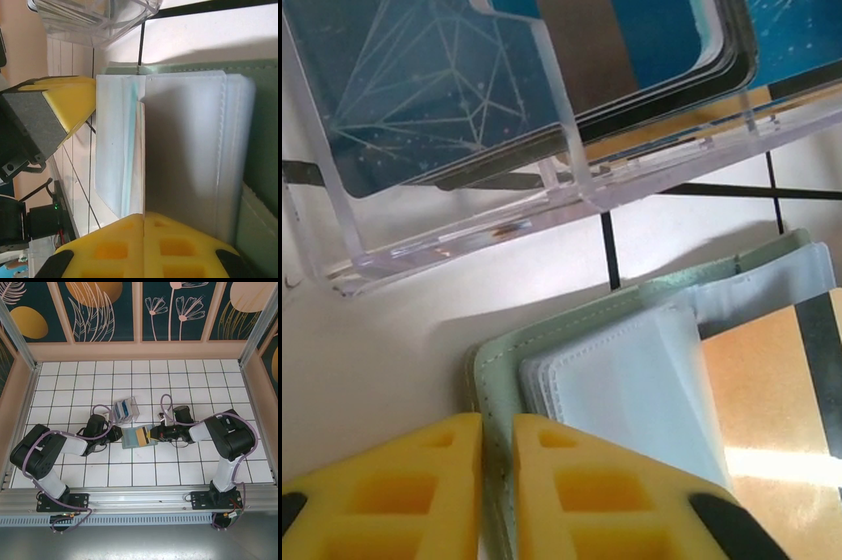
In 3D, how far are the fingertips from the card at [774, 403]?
About 8.7 centimeters.
